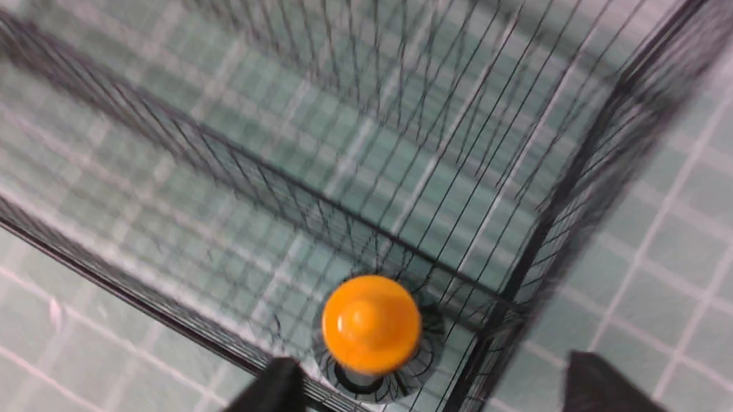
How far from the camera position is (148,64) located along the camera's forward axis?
0.447m

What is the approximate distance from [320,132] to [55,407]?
0.772 feet

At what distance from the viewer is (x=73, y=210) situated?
42.3 cm

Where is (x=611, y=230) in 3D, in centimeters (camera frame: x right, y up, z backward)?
(16.2, -1.6, -41.8)

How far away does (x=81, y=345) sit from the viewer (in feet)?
1.323

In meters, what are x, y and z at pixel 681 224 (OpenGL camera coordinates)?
(0.210, -0.012, -0.418)

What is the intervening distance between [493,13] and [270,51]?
15.5 centimetres

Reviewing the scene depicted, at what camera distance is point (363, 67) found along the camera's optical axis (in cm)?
43.9

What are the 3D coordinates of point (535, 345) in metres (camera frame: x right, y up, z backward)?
(0.108, -0.090, -0.402)

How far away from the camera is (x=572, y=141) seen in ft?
1.399

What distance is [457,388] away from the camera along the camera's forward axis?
1.283ft

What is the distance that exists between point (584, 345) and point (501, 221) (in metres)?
0.096

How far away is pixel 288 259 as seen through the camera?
0.415 meters

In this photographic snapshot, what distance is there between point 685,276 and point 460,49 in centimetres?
21.4

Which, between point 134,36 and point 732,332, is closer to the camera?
point 732,332

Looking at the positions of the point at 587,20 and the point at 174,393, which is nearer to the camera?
the point at 174,393

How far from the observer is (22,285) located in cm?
41.1

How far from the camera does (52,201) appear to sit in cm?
42.5

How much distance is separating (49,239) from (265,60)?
179 mm

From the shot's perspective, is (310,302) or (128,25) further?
(128,25)

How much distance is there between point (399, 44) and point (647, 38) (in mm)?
170
